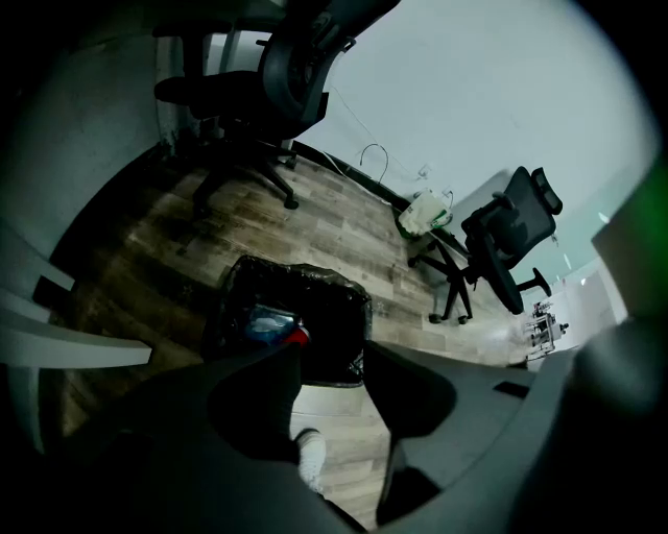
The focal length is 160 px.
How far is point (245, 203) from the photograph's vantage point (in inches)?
24.35

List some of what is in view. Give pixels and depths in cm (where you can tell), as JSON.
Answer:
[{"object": "white bag", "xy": [423, 212], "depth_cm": 88.5}, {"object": "trash bin", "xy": [335, 313]}]

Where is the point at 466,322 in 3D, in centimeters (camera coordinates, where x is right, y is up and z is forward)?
(95.3, -39.8, 89.5)

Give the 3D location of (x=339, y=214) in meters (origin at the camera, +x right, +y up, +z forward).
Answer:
(0.041, 0.289, 0.837)

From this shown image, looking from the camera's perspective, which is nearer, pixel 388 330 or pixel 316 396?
pixel 316 396

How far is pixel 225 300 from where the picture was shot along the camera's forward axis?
20.9 centimetres

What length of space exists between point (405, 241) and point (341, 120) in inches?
33.75

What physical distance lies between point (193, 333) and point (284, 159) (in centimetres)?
96.3

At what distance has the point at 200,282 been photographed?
431 mm

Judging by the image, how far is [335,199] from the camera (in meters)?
0.880

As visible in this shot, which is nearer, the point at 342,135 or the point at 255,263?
the point at 255,263

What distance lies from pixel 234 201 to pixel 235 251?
0.256m

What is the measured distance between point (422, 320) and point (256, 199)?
103.6cm

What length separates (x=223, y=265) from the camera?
485 millimetres

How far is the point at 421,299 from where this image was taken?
832mm

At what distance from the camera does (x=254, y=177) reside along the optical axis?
27.56 inches

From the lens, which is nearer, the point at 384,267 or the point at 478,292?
the point at 384,267

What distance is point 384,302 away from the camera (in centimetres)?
70.9
